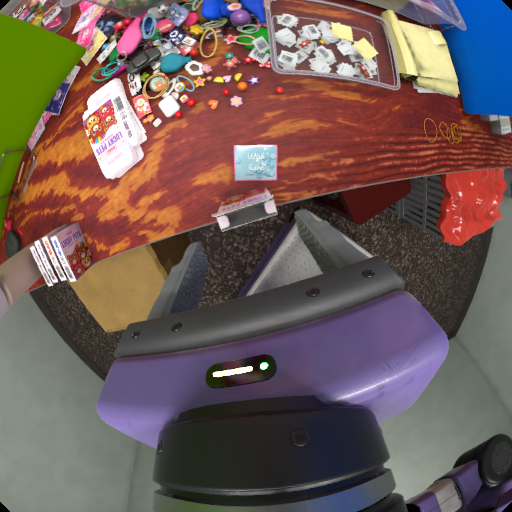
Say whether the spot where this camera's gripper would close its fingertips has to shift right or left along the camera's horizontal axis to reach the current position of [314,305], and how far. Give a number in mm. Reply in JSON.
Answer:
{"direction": "right", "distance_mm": 24}

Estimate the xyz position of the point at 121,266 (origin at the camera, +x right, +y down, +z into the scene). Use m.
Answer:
(-0.539, 0.042, 0.740)

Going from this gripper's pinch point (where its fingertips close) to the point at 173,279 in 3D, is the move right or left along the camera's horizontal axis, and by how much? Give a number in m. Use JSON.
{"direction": "left", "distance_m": 0.048}

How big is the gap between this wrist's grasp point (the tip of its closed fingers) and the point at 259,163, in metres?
0.154

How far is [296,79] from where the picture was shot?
22.9 centimetres

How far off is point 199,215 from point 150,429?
30.3cm

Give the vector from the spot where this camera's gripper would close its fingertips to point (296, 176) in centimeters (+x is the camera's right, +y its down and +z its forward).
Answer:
(6.6, -10.2, 11.3)

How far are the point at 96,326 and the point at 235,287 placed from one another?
51.68 inches

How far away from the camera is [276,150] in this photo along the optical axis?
27.8cm

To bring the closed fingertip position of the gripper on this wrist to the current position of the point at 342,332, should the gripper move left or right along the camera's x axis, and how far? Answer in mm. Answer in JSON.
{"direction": "right", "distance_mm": 28}

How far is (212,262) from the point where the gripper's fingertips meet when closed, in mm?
1033

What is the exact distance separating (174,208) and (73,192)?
20.9cm

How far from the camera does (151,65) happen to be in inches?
7.73

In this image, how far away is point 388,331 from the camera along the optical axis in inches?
1.74

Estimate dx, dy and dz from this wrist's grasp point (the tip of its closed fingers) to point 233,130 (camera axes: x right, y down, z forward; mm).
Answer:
(-26, -160, 77)

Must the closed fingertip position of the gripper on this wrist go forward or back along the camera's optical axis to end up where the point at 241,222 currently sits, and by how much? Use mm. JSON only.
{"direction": "forward", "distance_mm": 59}

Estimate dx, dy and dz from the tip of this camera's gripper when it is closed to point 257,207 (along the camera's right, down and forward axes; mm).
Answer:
(8, -50, 96)

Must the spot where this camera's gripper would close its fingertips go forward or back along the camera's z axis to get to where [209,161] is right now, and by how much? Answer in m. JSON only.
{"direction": "forward", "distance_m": 0.096}

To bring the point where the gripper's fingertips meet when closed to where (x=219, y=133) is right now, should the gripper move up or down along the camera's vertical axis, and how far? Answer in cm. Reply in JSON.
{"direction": "up", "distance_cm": 15.6}

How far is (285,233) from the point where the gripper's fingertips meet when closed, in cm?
82.1
